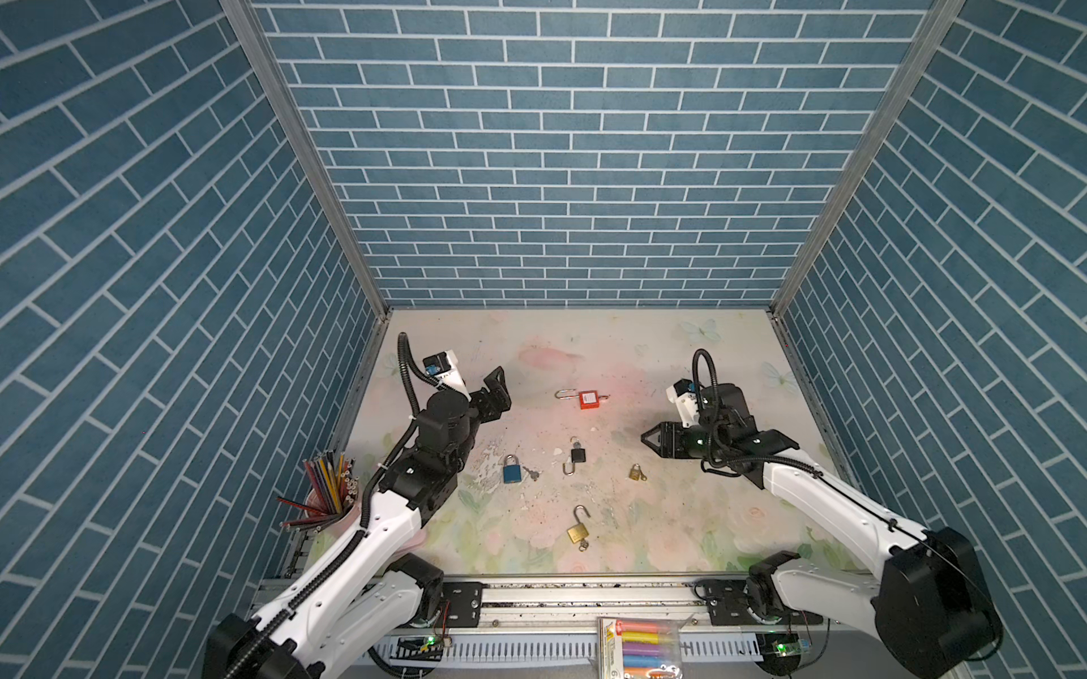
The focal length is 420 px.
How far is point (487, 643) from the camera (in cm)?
72.0
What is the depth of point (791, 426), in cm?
100.2
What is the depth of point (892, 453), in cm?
84.6
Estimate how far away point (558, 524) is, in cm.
85.0
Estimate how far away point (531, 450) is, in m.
0.95
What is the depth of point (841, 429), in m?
1.01
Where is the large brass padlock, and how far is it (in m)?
(578, 533), 0.840 m
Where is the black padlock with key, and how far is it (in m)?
(578, 454), 0.943 m
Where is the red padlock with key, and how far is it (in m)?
(588, 400), 1.014 m
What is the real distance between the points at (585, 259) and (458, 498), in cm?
67.7
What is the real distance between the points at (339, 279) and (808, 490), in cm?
109.2
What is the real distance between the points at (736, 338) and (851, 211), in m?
0.41
